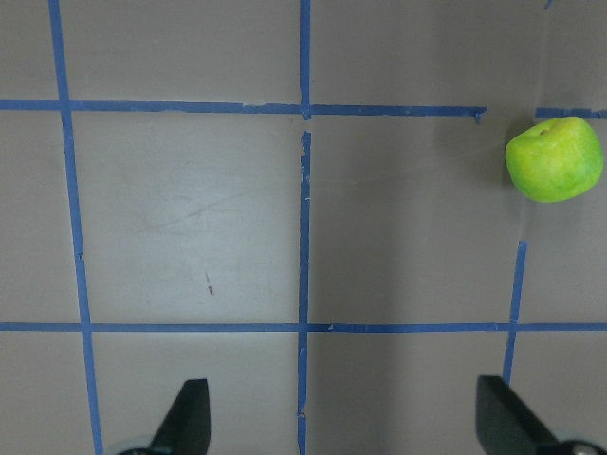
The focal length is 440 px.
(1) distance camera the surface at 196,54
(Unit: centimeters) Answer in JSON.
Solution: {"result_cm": 42.8}
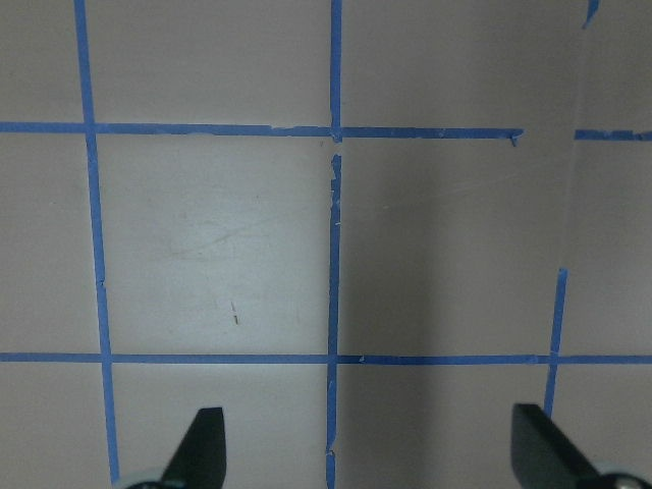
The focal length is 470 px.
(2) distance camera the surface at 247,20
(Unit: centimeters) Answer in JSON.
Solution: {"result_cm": 44.0}
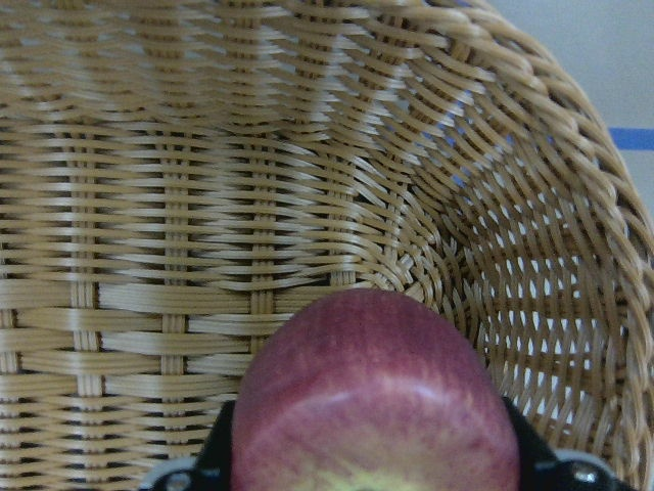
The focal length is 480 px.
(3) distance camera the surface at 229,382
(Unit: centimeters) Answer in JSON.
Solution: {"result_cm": 19.0}
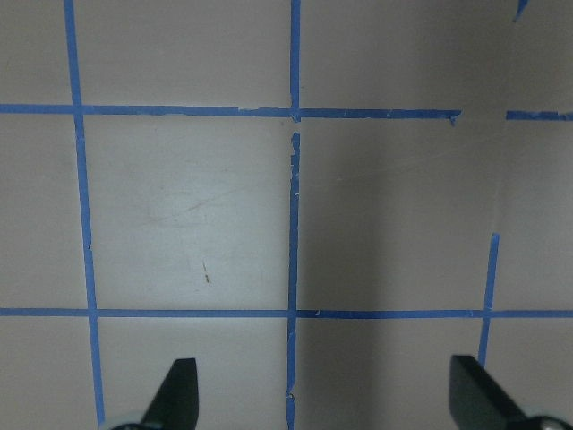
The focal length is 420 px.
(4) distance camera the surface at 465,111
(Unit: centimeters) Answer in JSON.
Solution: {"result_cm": 46.1}
